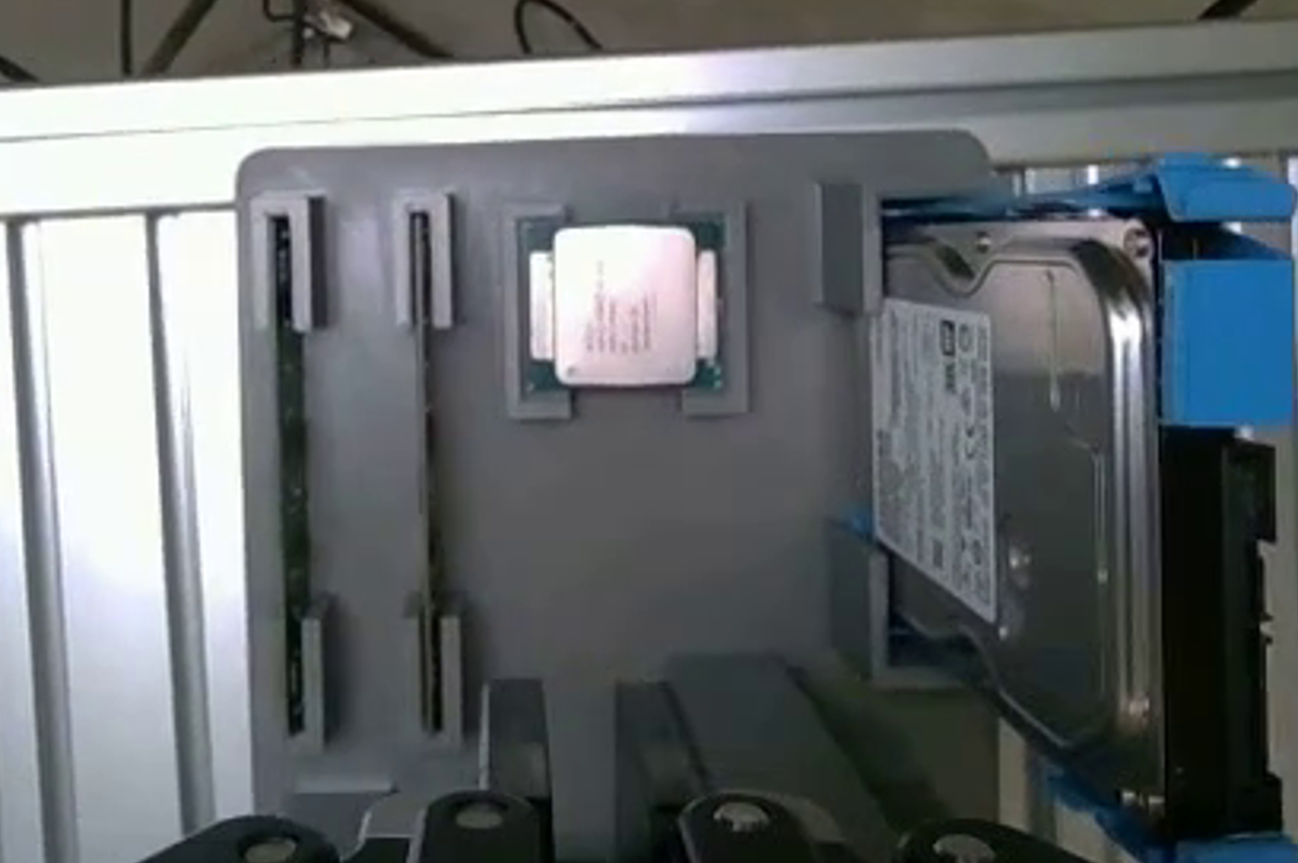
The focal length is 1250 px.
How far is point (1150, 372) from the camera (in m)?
0.196
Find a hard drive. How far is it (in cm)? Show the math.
Pixel: (1067, 534)
Opposite edges: (1066, 220), (1082, 788)
Size in the image = √((1082 - 1066)² + (788 - 220)²) = 568 px
True size ≈ 9.9 cm
Distance = focal length · true size / size in the image = 1250 · 9.9 / 568 = 21.8 cm
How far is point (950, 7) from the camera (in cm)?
120.6
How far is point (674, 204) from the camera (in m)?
0.341
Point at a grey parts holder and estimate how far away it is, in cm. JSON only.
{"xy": [455, 534], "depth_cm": 34.4}
